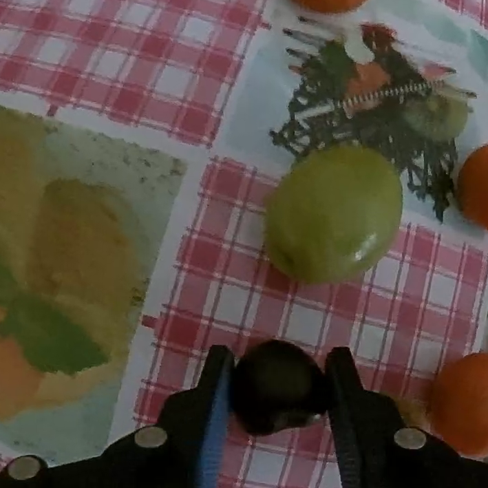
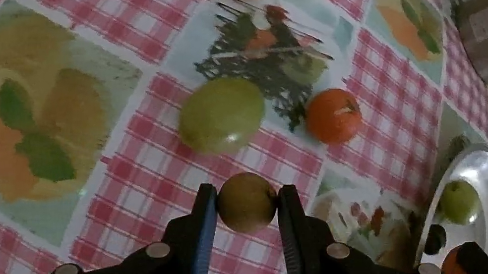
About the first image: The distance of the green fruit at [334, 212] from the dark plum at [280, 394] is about 2.0 inches.
